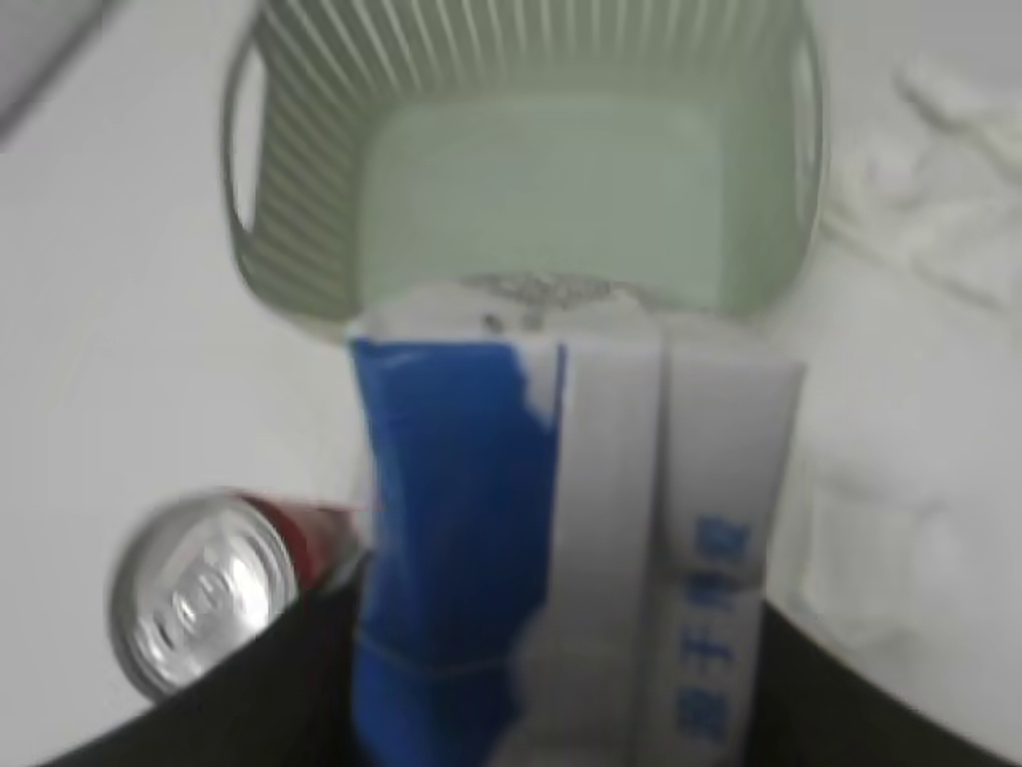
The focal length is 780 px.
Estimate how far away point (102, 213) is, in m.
0.41
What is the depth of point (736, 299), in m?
0.36
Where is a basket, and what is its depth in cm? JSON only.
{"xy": [633, 143], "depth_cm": 39.3}
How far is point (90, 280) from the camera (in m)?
0.41
